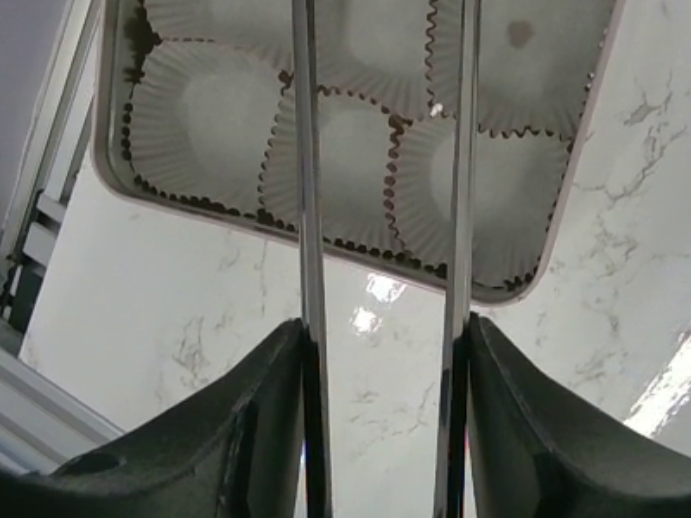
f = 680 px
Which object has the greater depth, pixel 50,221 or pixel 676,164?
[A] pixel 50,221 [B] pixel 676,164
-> A
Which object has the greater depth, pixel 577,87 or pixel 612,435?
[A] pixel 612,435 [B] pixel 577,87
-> B
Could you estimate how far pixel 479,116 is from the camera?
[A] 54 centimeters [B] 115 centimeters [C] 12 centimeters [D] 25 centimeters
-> D
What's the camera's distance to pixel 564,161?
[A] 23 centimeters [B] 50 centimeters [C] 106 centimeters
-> A
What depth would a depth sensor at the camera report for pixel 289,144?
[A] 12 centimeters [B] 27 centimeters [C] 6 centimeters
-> B
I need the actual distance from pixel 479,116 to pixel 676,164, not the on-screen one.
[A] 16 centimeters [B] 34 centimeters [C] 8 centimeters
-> C
